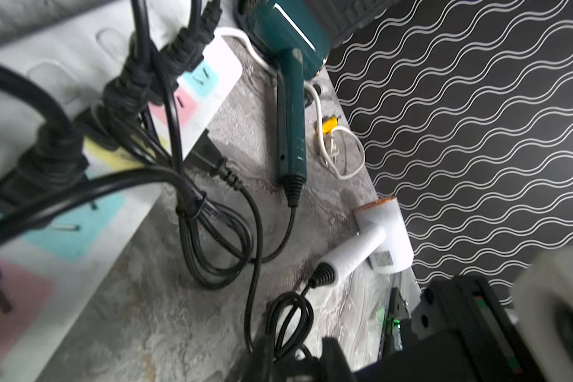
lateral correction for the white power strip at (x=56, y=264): left
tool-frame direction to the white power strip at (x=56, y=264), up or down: up
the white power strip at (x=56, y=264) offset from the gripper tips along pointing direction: 12 mm
